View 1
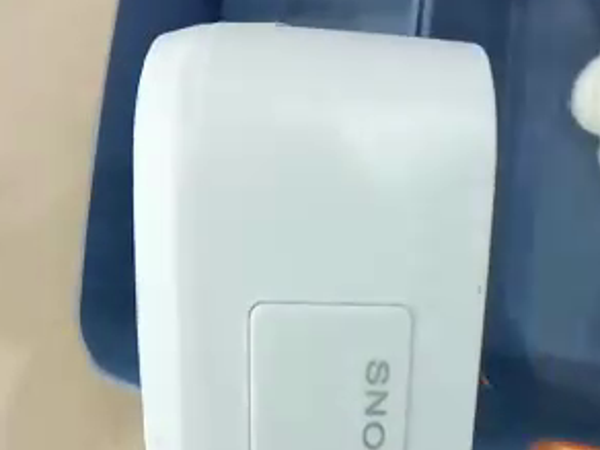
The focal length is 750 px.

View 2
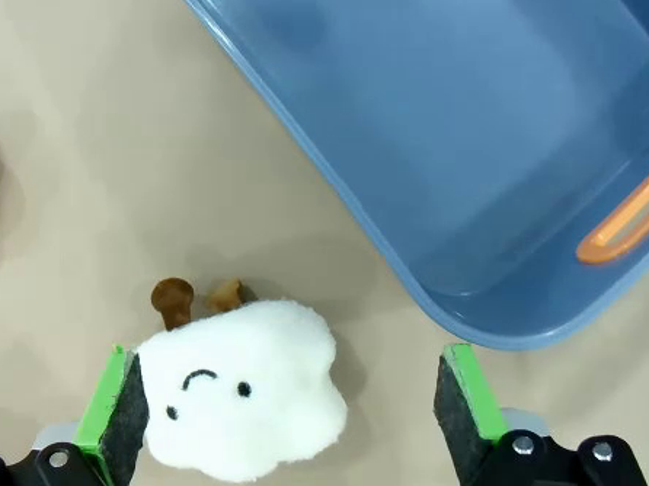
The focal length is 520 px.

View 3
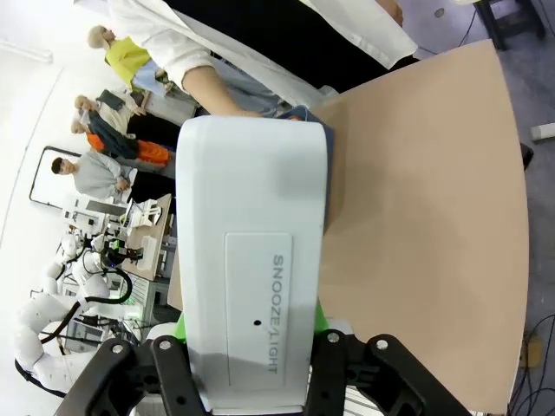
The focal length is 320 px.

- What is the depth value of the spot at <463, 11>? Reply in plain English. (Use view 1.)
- By my estimate, the spot at <463, 11> is 35.9 cm from the camera.
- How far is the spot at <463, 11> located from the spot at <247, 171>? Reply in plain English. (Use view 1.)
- The distance separating the spot at <463, 11> and the spot at <247, 171> is roughly 30.1 cm.
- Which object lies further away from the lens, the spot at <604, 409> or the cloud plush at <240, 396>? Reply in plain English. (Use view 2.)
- Between the spot at <604, 409> and the cloud plush at <240, 396>, the one lying at greater depth is the spot at <604, 409>.
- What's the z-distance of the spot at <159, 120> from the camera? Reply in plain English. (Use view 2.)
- Seen from the camera, the spot at <159, 120> lies at a depth of 25.7 cm.
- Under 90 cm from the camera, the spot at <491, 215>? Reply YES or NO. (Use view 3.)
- YES.
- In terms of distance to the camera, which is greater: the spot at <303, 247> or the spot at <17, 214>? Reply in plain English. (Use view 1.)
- Comparing how far the spot at <303, 247> and the spot at <17, 214> are from the camera, the farther is the spot at <17, 214>.
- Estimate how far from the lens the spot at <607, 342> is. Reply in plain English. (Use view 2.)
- The camera sees the spot at <607, 342> at a depth of 23.9 cm.
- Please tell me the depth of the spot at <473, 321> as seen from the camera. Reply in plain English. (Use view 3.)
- The spot at <473, 321> is at a depth of 39.7 cm.
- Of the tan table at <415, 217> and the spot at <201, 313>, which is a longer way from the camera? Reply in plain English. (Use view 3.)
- Of the pair the tan table at <415, 217> and the spot at <201, 313>, the one farther out is the tan table at <415, 217>.
